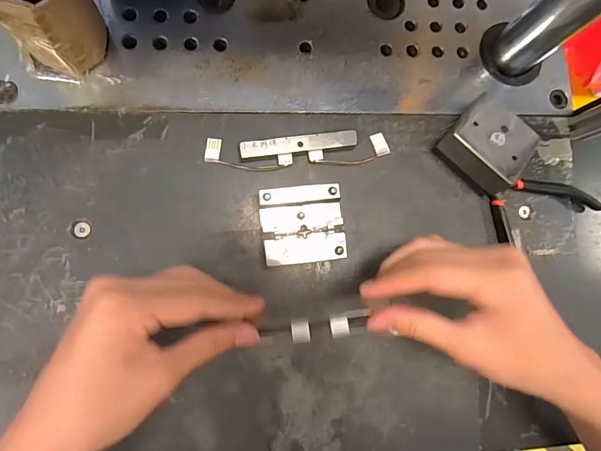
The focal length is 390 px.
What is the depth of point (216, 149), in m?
0.315
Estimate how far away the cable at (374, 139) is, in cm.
33.1
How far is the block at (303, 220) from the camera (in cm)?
31.2
